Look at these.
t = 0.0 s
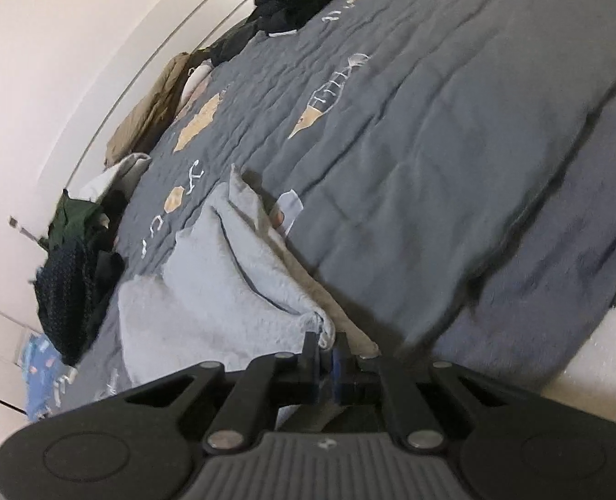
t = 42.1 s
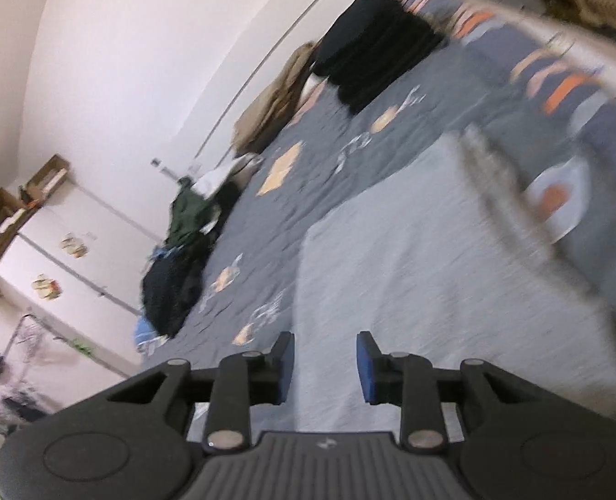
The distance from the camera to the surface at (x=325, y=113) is 0.858 meters.
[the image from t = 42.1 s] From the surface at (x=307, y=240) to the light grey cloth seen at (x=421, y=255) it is 0.235 meters.
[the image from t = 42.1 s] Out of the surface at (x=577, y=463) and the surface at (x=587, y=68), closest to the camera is the surface at (x=577, y=463).
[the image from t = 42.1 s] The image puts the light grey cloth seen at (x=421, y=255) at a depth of 0.248 meters.
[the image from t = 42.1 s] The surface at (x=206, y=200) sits 1.362 meters from the camera.
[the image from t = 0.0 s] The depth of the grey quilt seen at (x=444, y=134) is 0.204 meters.
